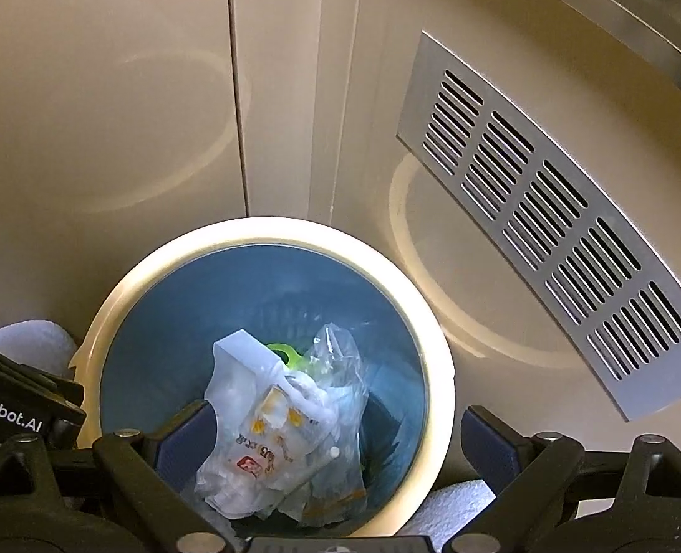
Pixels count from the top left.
Query: Point to the slotted metal vent, then give the depth in inches.
Result: (561,232), 8.7in
Query: Work out which of point (42,206) and point (269,356) is closer to the camera.
Result: point (42,206)
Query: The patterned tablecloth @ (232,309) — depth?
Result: I can't tell, because I don't see any patterned tablecloth.
Query: What's the camera depth reading for point (269,194)?
Result: Around 17.5in.
